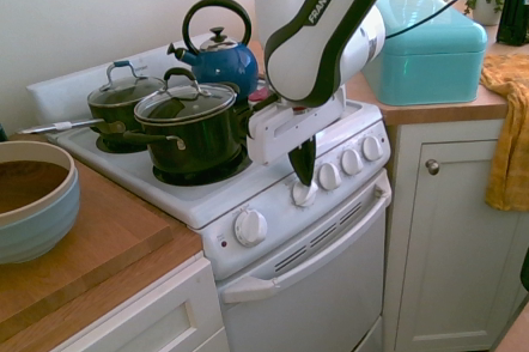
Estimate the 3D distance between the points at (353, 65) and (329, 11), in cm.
9.8
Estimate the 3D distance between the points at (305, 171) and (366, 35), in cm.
28.3
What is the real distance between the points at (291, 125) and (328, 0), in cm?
26.4
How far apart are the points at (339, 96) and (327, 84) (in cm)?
24.9
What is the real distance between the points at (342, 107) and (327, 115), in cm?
3.9
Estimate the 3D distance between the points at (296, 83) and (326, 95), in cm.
3.8
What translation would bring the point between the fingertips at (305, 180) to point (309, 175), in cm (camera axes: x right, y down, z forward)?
0.5, -0.7, -1.7
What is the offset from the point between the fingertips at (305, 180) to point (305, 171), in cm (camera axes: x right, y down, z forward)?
-0.2, -1.3, -2.8
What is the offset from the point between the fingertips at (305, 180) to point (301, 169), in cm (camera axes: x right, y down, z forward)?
-1.0, -1.7, -3.3
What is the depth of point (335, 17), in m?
0.49
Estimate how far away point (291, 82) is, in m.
0.55
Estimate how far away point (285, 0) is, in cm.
60.3
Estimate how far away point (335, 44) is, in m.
0.51
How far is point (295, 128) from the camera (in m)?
0.74
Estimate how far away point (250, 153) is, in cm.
72.6
